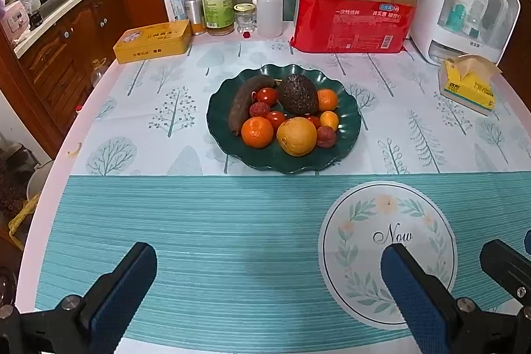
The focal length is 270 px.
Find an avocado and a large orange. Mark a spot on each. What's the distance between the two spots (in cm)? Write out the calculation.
Avocado: pixel (297, 94), depth ≈ 39.0 cm
Large orange: pixel (296, 136), depth ≈ 35.4 cm
Gap in the image plane ≈ 6.8 cm
Depth gap = 39.0 − 35.4 = 3.6 cm
Distance = √(gap in the image plane² + depth gap²) = √(6.8² + 3.6²) = 7.7 cm
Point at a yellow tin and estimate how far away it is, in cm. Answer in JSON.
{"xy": [153, 40], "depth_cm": 52.9}
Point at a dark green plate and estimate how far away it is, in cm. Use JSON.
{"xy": [349, 135], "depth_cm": 38.9}
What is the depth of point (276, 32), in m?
0.594
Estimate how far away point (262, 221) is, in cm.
33.3
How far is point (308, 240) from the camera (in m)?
0.318
